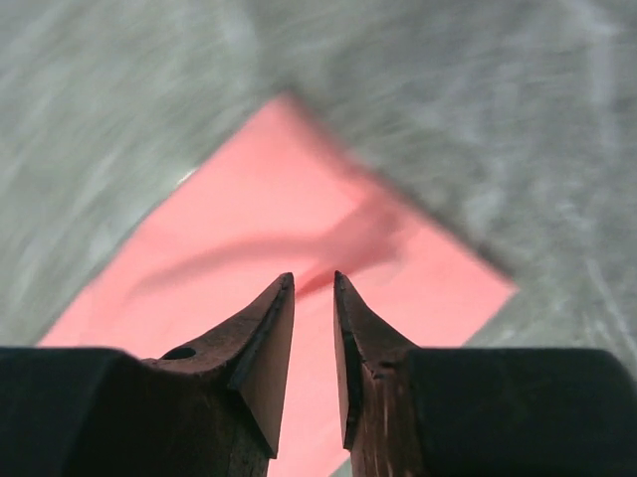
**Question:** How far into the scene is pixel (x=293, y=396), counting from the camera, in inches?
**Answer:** approximately 10.5 inches

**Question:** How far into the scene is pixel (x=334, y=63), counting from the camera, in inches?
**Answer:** approximately 7.9 inches

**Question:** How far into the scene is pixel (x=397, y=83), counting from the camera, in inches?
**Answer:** approximately 8.1 inches

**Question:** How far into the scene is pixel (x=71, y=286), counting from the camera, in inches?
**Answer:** approximately 9.1 inches

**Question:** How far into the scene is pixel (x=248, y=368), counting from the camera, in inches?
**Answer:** approximately 3.1 inches

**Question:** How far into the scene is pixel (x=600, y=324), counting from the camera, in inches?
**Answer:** approximately 10.5 inches

